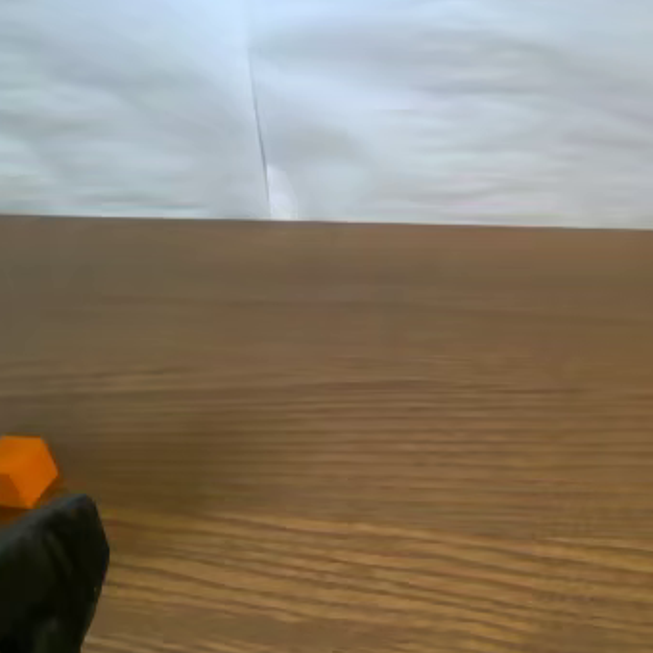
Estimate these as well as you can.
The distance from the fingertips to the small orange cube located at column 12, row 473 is 30.2 centimetres.
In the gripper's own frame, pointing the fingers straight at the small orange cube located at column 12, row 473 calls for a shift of 20.5 centimetres to the left and 13.9 centimetres down.
